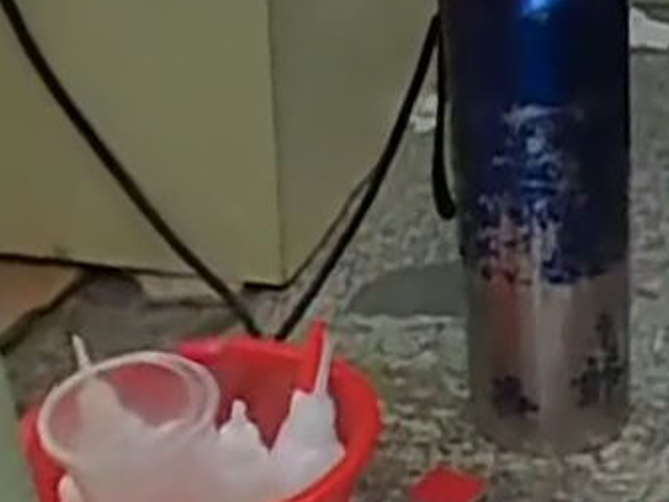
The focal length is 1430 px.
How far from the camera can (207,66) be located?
879 millimetres

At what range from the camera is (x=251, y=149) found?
93.5 centimetres

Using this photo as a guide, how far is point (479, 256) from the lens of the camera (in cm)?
64.9

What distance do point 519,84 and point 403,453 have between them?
200 mm

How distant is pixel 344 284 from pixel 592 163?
0.287 metres

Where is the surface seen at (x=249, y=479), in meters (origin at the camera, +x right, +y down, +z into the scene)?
(-0.035, 0.094, 0.592)

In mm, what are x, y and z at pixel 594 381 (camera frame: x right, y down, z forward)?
(121, 61, 653)

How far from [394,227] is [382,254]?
2.5 centimetres

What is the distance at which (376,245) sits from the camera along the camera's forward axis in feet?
2.955

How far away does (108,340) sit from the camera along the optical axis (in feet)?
2.833

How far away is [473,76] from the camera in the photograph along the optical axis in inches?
23.37

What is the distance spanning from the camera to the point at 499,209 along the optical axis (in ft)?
2.051

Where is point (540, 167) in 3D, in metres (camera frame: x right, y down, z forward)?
(0.088, -0.036, 0.610)

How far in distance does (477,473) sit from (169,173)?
383 mm

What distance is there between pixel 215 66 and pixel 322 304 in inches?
6.16

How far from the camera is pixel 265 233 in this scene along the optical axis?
995mm

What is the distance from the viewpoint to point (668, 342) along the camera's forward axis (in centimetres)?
75.5

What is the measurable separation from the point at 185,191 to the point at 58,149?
0.472ft
